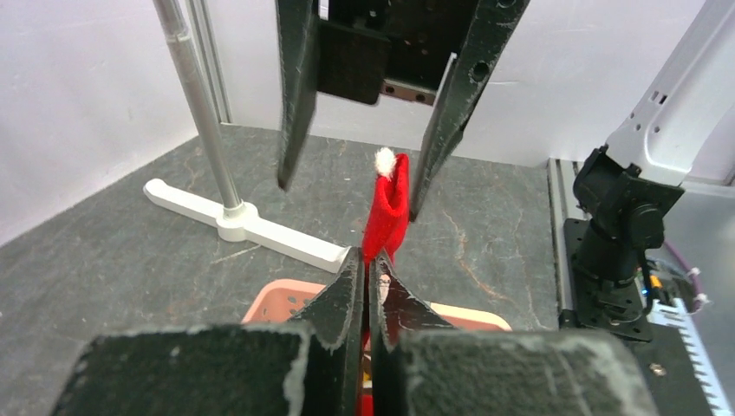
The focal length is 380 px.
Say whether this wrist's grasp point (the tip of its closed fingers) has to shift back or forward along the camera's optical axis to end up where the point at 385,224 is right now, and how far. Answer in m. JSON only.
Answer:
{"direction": "back", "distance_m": 0.025}

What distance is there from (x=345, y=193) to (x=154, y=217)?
287mm

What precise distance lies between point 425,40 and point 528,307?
0.329 metres

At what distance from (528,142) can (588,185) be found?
0.330m

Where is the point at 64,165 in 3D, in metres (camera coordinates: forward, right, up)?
(0.584, -0.486, 0.070)

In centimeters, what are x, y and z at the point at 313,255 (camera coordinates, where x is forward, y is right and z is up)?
(46.0, -7.4, -5.6)

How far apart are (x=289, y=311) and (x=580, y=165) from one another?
1.951 feet

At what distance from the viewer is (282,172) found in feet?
0.635

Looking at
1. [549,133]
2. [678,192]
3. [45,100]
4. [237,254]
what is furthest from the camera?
[549,133]

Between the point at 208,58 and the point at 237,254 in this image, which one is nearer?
the point at 237,254

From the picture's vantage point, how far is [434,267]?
467mm

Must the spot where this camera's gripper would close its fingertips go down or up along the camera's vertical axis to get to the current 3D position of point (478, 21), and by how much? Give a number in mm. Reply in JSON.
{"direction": "up", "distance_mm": 103}

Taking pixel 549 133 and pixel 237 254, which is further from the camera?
pixel 549 133

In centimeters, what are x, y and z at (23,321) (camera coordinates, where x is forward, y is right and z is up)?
(39.8, -37.4, -12.1)

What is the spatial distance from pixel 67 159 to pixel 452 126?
0.661 meters

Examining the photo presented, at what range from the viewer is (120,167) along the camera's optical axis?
0.668m

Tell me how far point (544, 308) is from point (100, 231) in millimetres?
594

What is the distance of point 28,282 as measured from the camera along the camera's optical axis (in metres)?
0.444

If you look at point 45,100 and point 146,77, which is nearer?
point 45,100

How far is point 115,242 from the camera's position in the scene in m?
0.507

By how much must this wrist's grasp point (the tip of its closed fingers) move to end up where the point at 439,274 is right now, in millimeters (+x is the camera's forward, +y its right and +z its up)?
(308, 83, -61)

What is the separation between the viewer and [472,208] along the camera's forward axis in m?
0.574

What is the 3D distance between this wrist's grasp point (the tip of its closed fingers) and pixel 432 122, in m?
0.080

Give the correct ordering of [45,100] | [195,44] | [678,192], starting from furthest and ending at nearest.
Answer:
[195,44] > [45,100] > [678,192]

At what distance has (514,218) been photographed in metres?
0.551

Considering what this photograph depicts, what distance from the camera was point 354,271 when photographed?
0.114 meters

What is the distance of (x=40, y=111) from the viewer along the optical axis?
21.35 inches
